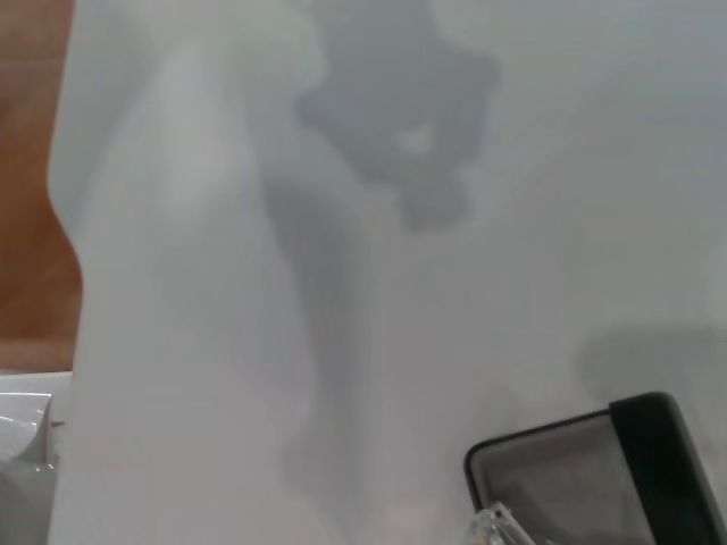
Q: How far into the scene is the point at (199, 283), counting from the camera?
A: 30.9 cm
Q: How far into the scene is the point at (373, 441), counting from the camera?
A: 29.0 cm
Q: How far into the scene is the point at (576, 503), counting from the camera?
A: 28.0 cm
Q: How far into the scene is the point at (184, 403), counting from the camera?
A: 29.4 cm
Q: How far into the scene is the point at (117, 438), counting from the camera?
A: 29.0 cm
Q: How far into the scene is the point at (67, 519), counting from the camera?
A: 28.1 cm
